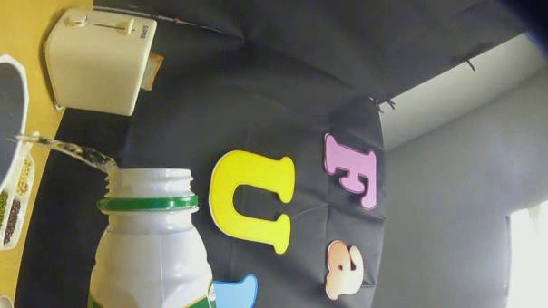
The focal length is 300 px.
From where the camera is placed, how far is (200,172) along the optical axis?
2.416 ft

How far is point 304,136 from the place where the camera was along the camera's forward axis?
955mm

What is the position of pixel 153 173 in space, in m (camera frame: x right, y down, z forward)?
(-0.041, 0.007, 0.095)

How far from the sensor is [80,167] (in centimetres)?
58.3

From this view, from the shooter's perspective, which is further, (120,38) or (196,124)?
(196,124)

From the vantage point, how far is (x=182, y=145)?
2.402ft

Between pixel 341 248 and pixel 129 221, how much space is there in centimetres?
91.6

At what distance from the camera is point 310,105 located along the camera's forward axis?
1.00 m

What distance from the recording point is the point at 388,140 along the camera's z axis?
52.15 inches

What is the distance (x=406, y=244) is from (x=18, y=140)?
142.8 centimetres

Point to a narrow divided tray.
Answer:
(6, 208)

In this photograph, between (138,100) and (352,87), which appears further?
(352,87)

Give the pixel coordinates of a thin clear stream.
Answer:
[65, 149]

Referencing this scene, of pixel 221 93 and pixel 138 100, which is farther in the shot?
pixel 221 93

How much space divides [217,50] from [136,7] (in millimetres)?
284

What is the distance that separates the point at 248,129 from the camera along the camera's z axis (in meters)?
0.85

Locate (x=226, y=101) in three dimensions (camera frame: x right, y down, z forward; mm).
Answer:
(-125, -171, 837)

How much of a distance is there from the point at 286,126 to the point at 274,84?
158 millimetres

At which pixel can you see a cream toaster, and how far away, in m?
(102, 59), 0.346 m

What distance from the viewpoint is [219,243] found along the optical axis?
70.5 cm
